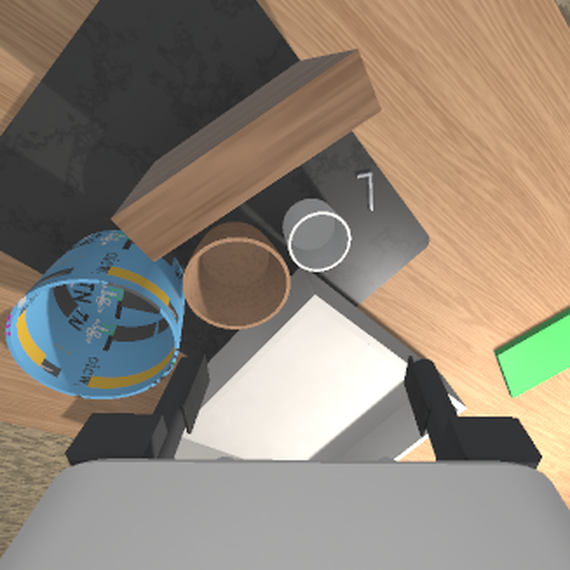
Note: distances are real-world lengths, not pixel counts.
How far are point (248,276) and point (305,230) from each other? 0.066 m.
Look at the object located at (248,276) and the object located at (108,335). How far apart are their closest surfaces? 0.006 m.
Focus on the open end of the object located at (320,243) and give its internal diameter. 0.047 m.
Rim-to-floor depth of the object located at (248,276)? 0.052 m.
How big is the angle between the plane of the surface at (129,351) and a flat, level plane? 88°.
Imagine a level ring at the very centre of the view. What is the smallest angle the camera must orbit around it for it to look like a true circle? 31°.
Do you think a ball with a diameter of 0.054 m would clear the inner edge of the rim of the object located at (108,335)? Yes.
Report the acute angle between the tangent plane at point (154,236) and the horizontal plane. 0°.
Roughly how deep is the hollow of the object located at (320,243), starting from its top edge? 0.036 m.
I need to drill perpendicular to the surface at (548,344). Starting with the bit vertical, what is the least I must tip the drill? 0°.
